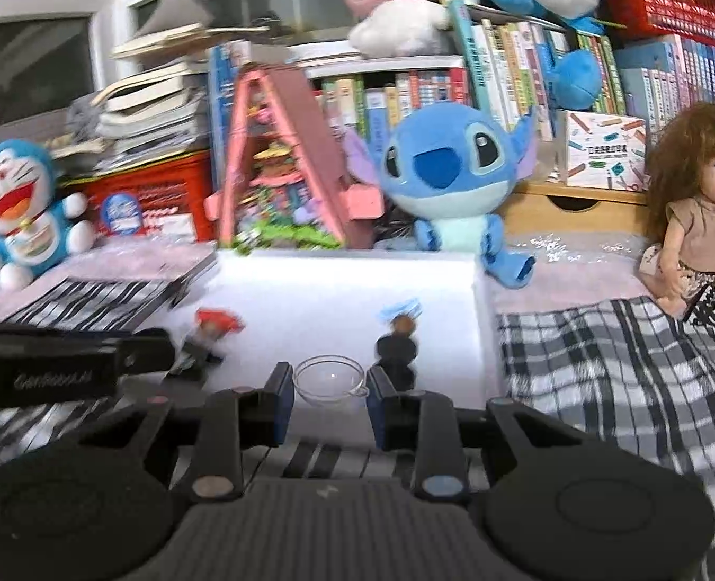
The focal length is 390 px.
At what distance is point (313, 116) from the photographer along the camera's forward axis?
41.4 cm

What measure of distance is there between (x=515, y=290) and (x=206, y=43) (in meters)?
0.534

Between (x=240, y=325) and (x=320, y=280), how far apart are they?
0.105m

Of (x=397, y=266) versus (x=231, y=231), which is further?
(x=231, y=231)

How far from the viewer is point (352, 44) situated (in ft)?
1.555

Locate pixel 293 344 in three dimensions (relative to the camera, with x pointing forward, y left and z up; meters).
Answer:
(0.320, 0.052, -0.044)

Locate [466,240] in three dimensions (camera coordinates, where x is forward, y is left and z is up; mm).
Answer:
(390, -112, 51)

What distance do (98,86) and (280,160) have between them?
63.5 centimetres

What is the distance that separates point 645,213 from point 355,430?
453 mm

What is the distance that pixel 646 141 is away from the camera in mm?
377

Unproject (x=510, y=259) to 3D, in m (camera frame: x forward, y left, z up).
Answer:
(0.381, -0.157, 0.030)

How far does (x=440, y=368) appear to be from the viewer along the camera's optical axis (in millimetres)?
285

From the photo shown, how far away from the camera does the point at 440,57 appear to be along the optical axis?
0.412 meters

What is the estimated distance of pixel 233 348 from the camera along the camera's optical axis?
1.038 feet

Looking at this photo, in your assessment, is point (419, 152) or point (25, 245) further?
point (25, 245)

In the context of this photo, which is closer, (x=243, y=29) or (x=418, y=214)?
(x=418, y=214)

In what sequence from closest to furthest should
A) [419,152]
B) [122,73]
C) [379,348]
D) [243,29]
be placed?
1. [379,348]
2. [419,152]
3. [243,29]
4. [122,73]

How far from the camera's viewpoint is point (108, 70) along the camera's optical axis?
65.8 centimetres

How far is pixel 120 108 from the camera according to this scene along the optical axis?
47.3 centimetres

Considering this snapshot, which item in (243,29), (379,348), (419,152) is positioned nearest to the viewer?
(379,348)

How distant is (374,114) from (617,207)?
34.7 cm

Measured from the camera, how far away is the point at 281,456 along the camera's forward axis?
0.219 meters

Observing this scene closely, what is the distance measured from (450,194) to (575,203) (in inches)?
7.81
